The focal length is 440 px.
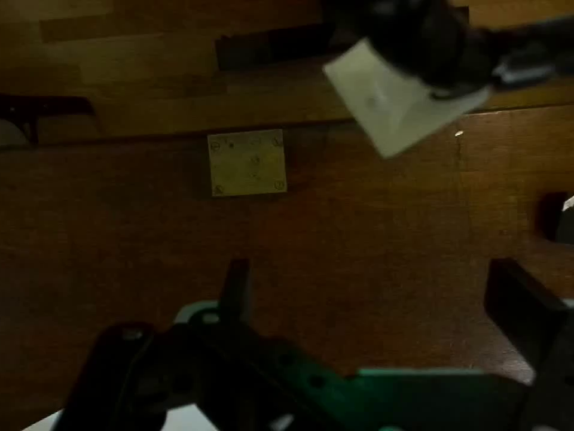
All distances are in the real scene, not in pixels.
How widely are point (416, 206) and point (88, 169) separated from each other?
0.354m

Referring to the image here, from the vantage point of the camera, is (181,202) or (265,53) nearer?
(181,202)

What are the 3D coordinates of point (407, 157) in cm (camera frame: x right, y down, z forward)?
(12.7, -6.1, 46.1)

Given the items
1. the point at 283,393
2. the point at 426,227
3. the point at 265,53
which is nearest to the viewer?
the point at 283,393

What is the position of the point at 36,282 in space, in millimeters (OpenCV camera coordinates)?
(-282, 76, 495)

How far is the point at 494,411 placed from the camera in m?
0.085

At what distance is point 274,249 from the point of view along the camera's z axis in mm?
481

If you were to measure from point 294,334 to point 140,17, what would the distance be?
1.031 metres

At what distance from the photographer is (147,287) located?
49.3 cm

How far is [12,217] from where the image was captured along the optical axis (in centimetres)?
48.4

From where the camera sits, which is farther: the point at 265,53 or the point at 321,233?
the point at 265,53

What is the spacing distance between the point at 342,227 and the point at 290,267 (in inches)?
2.84

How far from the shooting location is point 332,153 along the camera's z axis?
46.4cm

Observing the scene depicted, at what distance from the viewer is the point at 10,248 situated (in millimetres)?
489

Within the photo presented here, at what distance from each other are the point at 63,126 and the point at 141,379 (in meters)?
1.208

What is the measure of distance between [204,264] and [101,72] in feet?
3.077

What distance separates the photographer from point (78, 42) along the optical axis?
3.903ft

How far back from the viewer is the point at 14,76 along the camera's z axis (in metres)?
1.211

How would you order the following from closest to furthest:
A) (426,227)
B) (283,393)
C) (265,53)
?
(283,393), (426,227), (265,53)

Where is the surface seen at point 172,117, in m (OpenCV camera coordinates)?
(-0.316, -0.270, 1.216)

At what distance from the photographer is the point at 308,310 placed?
1.601 feet

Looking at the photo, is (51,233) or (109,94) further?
(109,94)

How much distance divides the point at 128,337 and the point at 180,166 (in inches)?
15.06
